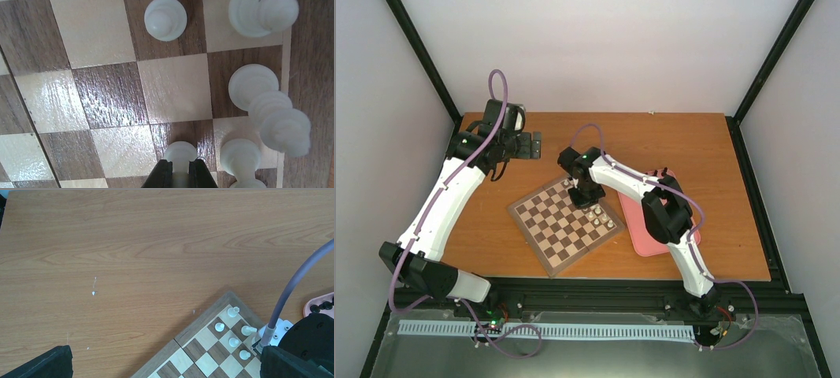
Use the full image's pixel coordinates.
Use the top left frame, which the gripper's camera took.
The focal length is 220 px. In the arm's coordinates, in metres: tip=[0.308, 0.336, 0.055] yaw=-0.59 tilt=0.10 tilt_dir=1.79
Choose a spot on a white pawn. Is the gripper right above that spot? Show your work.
White pawn: pixel (181, 153)
Spot straight below the gripper: (182, 172)
Error right in the picture: about 0.000 m
Error up in the picture: about 0.006 m
Picture right, in the arm's axes = (cos(yaw), sin(yaw)) = (cos(-0.59), sin(-0.59)) = (0.831, -0.556)
Picture up, in the arm's axes = (-sin(yaw), cos(yaw)) = (0.556, 0.831)
Move = error right * picture right + error up * picture up = 0.000 * (0.831, -0.556) + 0.006 * (0.556, 0.831) = (0.003, 0.005) m
Target = tip + move = (0.308, 0.336) + (0.003, 0.005) = (0.311, 0.341) m
Length of the move = sqrt(0.003^2 + 0.005^2) = 0.006 m
Lined up (within 0.02 m)? 0.006 < 0.02, so yes
